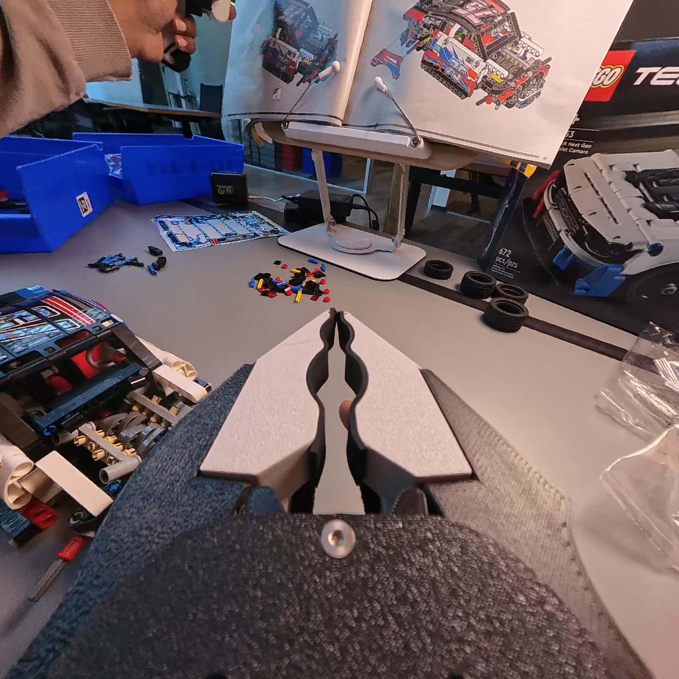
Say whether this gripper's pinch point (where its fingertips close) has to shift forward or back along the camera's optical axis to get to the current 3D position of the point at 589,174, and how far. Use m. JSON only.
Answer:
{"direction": "forward", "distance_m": 0.170}

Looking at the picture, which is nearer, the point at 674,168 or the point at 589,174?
the point at 674,168

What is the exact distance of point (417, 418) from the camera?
7.7 centimetres

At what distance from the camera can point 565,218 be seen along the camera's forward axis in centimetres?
35.3

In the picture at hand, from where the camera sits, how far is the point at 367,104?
1.123 ft

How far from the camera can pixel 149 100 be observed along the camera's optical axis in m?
3.72

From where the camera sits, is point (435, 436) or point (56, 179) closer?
point (435, 436)

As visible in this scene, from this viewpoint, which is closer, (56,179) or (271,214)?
(56,179)

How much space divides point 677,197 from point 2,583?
0.57 metres

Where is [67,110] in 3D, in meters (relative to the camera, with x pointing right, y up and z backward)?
(-3.007, 2.530, -3.148)

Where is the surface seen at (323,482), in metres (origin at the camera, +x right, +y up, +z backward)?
(-0.010, -0.090, -0.178)

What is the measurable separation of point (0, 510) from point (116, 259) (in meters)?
0.33

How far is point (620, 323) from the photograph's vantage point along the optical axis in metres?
0.35

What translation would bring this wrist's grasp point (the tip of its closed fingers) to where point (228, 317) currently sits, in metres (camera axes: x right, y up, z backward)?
(-0.119, 0.009, -0.154)

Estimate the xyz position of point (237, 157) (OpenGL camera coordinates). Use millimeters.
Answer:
(-250, 444, -696)

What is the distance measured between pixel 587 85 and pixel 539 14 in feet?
0.27

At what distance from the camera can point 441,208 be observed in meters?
3.69

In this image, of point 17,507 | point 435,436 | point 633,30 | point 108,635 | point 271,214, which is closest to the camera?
point 108,635

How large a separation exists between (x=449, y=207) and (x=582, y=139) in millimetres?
3816

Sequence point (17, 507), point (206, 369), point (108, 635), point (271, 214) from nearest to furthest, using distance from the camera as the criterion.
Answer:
point (108, 635) < point (17, 507) < point (206, 369) < point (271, 214)

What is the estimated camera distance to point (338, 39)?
33.7 cm

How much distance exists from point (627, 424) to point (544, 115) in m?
0.30

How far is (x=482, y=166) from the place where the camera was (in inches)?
52.98

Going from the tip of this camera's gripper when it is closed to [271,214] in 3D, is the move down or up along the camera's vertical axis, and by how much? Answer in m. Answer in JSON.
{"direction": "up", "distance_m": 0.254}

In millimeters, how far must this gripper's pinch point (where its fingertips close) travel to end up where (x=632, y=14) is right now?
440

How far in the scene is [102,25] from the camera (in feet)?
0.98

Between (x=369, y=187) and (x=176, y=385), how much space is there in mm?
4390
